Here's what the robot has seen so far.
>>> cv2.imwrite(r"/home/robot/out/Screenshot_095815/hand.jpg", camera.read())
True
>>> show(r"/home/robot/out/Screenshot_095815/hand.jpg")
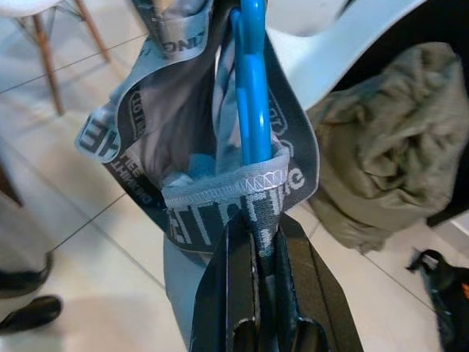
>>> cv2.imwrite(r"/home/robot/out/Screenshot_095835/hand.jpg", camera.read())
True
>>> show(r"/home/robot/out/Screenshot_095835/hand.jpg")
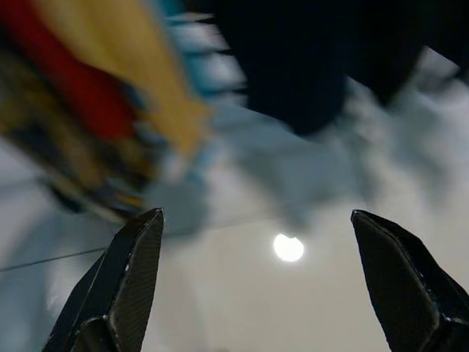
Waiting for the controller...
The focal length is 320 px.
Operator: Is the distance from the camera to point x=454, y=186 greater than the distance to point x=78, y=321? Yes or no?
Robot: Yes.
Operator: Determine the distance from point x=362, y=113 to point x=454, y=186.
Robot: 11.2 in.
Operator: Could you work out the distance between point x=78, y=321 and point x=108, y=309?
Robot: 0.2 in.
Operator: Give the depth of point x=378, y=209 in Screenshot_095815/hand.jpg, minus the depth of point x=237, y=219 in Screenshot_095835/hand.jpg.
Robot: 8.3 in.
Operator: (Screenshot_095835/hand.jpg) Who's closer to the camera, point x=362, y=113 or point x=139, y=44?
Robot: Point x=139, y=44.
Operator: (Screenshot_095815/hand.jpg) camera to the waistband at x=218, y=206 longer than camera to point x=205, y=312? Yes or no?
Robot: Yes.
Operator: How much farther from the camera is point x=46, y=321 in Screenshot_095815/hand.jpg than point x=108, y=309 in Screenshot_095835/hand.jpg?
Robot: 28.2 in.
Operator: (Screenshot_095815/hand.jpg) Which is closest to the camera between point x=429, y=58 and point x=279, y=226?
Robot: Point x=279, y=226.
